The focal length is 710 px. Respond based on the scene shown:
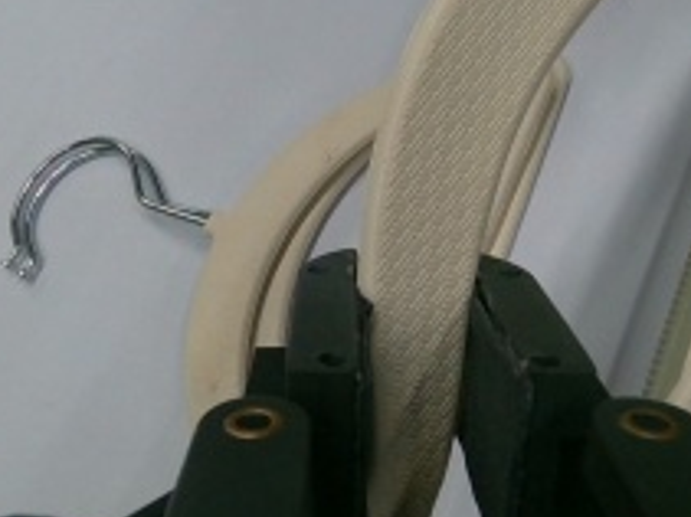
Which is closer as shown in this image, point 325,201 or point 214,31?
point 325,201

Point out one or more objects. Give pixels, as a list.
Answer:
- top hanger [460, 125]

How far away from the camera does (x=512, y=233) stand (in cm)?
18.4

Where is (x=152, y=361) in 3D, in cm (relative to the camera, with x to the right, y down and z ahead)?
(-5.4, 2.9, 19.6)

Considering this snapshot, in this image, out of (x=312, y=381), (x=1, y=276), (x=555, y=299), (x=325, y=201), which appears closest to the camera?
(x=312, y=381)

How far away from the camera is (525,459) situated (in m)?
0.07

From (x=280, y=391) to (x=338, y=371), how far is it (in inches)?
0.52

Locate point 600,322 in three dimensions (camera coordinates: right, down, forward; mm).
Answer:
(60, 15, 169)

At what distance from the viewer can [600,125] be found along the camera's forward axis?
0.19m

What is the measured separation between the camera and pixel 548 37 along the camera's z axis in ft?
0.27

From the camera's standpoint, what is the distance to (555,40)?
0.272 ft

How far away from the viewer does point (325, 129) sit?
0.688 ft

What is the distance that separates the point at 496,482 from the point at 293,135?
0.510 feet

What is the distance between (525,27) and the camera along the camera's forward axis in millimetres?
82

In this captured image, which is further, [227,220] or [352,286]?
[227,220]

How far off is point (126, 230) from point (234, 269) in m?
0.04

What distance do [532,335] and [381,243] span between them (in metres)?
0.02

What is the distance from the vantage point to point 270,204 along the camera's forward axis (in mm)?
205
